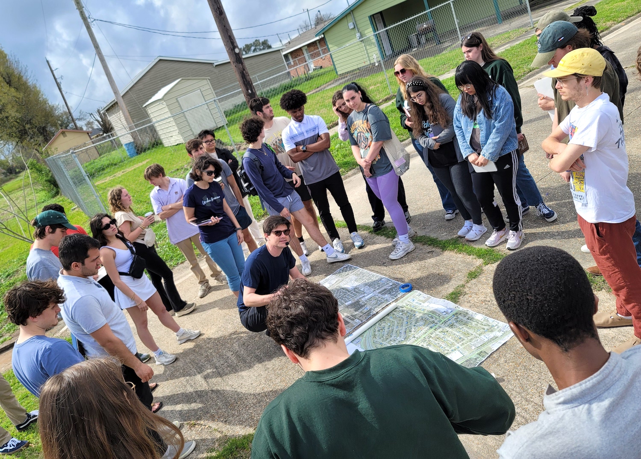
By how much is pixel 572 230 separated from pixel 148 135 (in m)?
19.0

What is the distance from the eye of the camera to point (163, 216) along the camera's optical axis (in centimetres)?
545

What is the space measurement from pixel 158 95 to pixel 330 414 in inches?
1087

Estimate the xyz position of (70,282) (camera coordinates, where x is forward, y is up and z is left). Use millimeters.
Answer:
(3248, -407, 1926)

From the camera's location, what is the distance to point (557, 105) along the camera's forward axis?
3.37m

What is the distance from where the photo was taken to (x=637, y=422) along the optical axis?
105cm

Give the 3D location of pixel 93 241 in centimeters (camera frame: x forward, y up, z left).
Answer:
(340, -9, 183)

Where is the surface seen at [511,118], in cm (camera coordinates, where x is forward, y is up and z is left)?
(370, 98, -168)

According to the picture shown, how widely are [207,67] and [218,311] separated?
1338 inches

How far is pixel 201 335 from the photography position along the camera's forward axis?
195 inches

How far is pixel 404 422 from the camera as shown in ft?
4.67

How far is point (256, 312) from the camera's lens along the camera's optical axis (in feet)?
12.1

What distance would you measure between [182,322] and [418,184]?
396 cm

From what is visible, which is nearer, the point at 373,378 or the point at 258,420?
the point at 373,378

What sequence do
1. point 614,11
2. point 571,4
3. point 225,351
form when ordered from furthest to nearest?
point 571,4
point 614,11
point 225,351

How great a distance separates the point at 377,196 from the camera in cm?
504

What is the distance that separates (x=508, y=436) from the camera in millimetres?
1168

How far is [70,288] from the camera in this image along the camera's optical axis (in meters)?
3.23

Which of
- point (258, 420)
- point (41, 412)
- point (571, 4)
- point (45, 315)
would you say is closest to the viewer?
point (41, 412)

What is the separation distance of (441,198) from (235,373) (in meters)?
3.34

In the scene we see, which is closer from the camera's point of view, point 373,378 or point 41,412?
point 373,378

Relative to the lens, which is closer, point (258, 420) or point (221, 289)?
point (258, 420)

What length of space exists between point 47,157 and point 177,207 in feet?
67.1
